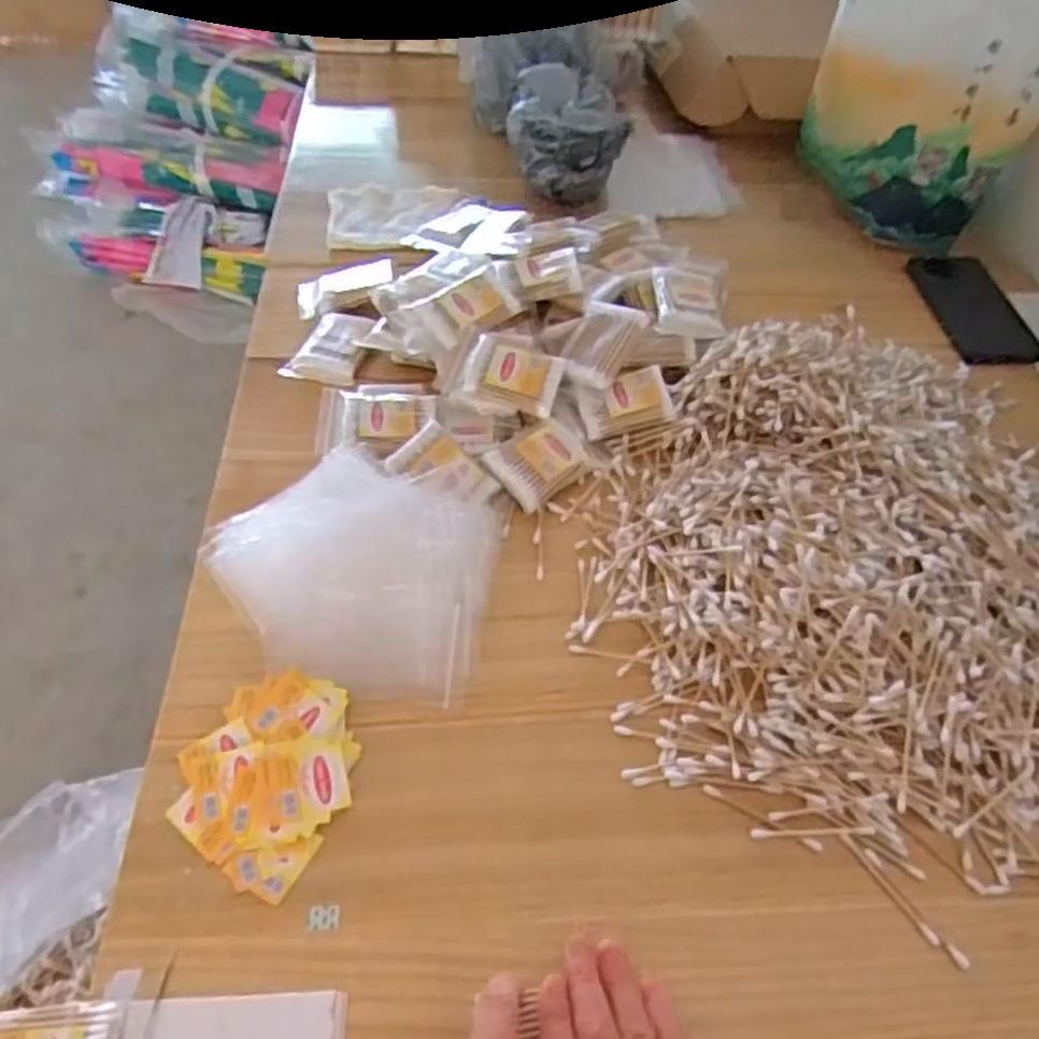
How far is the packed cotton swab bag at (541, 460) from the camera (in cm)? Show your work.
Endpoints: (504, 488), (572, 431)
Physical size ≈ 6.7 cm
Size in pixels = √((572 − 504)² + (488 − 431)²) = 89 px
Focal length ≈ 850 px
Depth = focal length × physical size / size in pixels = 850 × 6.7 / 89 = 64.0 cm
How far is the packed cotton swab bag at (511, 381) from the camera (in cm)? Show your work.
Endpoints: (464, 362), (557, 394)
Physical size ≈ 7.6 cm
Size in pixels = √((557 − 464)² + (394 − 362)²) = 98 px
Depth = focal length × physical size / size in pixels = 850 × 7.6 / 98 = 65.9 cm
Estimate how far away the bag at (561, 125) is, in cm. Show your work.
Endpoints: (567, 65), (567, 205)
Physical size ≈ 14.8 cm
Size in pixels = 205 − 65 = 140 px
Depth = focal length × physical size / size in pixels = 850 × 14.8 / 140 = 89.9 cm
